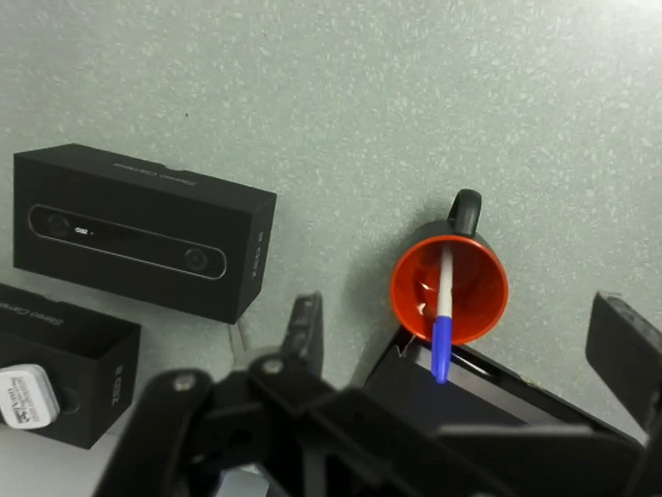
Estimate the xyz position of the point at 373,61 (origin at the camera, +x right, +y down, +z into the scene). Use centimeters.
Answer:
(3.6, -15.6, 42.3)

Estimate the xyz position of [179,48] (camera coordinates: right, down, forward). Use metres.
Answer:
(-0.131, -0.174, 0.449)

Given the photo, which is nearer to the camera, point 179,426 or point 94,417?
point 179,426

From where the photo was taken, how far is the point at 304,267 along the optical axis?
1.606 feet

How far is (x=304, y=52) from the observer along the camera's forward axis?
0.431 m

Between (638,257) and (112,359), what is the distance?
49.4 centimetres

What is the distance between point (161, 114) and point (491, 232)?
317 millimetres

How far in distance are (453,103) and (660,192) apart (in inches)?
7.43

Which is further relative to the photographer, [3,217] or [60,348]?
[3,217]

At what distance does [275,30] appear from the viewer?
0.429 metres

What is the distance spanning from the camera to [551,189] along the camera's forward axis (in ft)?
1.397

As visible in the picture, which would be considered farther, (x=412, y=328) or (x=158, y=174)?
(x=158, y=174)

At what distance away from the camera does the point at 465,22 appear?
1.316 feet

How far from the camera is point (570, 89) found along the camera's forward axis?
40.1 centimetres

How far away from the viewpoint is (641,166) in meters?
0.407

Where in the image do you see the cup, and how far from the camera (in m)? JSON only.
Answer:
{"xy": [487, 286], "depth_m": 0.414}

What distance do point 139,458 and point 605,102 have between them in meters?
0.429

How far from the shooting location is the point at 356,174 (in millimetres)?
453
